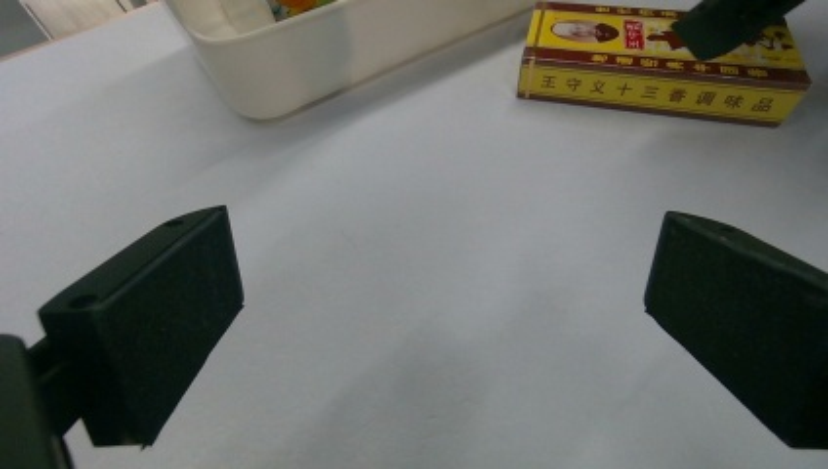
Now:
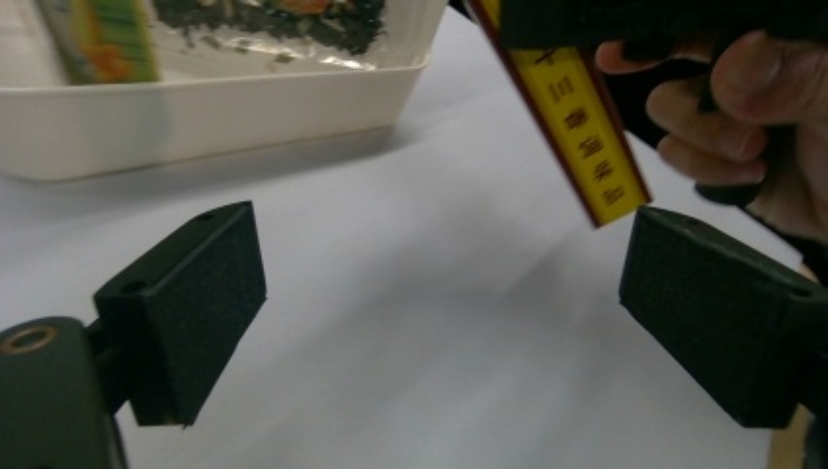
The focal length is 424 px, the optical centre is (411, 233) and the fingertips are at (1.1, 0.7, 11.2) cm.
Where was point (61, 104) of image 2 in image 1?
[273, 41]
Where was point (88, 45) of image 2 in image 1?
out of view
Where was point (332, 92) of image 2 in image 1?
out of view
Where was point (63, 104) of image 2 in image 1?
[275, 40]
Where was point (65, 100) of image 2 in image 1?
[275, 36]
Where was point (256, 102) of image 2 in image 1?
[416, 2]
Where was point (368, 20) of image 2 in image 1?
out of view
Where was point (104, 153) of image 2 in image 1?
[307, 84]
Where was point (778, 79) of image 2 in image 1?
out of view
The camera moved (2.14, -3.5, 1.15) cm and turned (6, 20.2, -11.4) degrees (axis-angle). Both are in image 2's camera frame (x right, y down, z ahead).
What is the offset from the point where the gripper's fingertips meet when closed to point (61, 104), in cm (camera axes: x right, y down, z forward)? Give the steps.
In image 1: (273, 41)
Lens distortion: small
Without the rotation = (273, 41) rotated by (-6, -20.2, 11.4) degrees = (137, 21)
Shift in y = 21 - 104 = -83 px
Pixels from centre = 21 - 233 = -212 px
Depth = (focal length * move down - pixels from centre * move ahead) / shift = (424 * (-3.5) - (-212) * 1.15) / (-83) = (-1484 - (-243.8)) / (-83) = -1240.2 / (-83) = 14.9 cm
Right of the camera = (x - centre x) * depth / focal length = (61 - 411) * 14.9 / 424 = -12.3 cm
Down from the camera = (y - centre y) * depth / focal length = (104 - 233) * 14.9 / 424 = -4.5 cm
From the fingertips = (right, down, depth) - fingertips = (-12.3, -4.5, 14.9) - (1.1, 0.7, 11.2) = (-13.4, -5.2, 3.7) cm
Between the fingers? no
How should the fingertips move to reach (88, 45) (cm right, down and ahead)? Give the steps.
In image 1: out of view, so can't triangulate
Depth by eye: about 15.6 cm
Right of the camera = (x - centre x) * depth / focal length = (88 - 411) * 15.6 / 424 = -11.9 cm
Down from the camera = (y - centre y) * depth / focal length = (45 - 233) * 15.6 / 424 = -6.9 cm
From the fingertips = (right, down, depth) - fingertips = (-11.9, -6.9, 15.6) - (1.1, 0.7, 11.2) = (-13.0, -7.6, 4.4) cm
Between the fingers? no
